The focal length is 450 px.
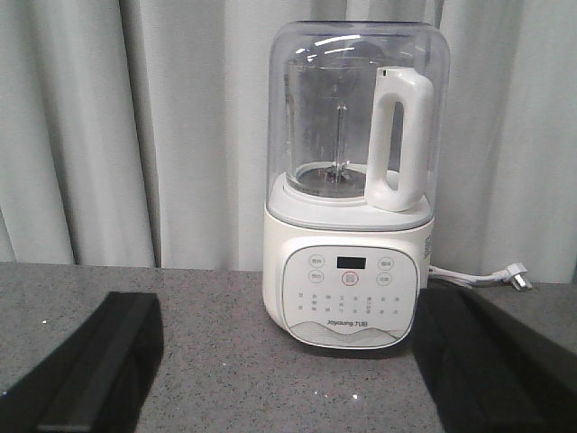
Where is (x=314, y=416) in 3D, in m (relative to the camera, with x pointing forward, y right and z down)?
(0.451, 0.026, 0.215)

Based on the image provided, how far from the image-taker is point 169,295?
0.64 meters

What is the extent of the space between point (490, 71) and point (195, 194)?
43.6cm

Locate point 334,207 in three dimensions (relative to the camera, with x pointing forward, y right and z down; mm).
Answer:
(493, 50, 7)

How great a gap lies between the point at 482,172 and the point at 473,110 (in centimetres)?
9.1

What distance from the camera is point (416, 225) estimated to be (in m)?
0.48

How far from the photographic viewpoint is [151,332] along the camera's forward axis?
0.10m

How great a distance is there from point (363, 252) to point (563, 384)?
0.40 m

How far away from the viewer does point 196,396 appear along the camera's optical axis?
47.4 centimetres

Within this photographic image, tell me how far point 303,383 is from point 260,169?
11.35 inches

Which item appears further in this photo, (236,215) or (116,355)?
(236,215)

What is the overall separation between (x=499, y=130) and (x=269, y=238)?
1.168 ft

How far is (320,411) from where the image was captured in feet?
1.50

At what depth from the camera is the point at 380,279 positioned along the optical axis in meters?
0.48

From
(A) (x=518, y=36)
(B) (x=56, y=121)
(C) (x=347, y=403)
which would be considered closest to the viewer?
(C) (x=347, y=403)

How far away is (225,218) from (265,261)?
164 mm

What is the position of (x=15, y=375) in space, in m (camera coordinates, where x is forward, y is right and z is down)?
(0.498, -0.301, 0.192)

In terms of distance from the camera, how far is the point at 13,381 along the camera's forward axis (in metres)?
0.49

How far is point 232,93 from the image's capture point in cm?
61.2

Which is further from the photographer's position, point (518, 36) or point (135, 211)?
point (135, 211)

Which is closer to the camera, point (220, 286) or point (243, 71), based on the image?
point (243, 71)

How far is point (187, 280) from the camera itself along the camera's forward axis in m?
0.67

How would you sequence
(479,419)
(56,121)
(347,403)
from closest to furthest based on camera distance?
(479,419) < (347,403) < (56,121)
